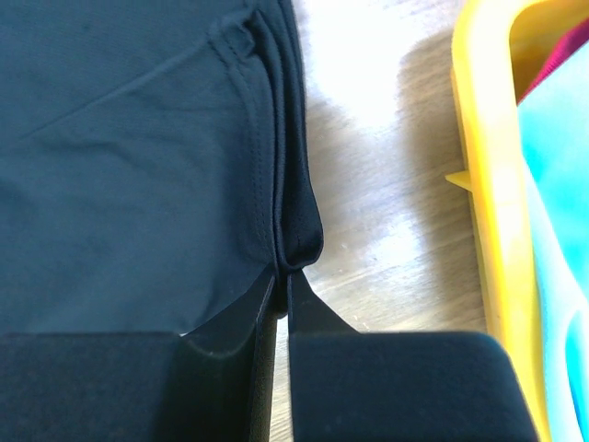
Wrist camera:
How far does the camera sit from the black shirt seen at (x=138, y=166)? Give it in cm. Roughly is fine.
18cm
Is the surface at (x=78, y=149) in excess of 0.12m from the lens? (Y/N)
Y
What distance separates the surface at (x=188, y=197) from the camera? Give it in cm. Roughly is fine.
18cm
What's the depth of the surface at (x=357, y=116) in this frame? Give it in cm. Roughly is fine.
16cm
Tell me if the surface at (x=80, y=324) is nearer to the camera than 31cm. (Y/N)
Y
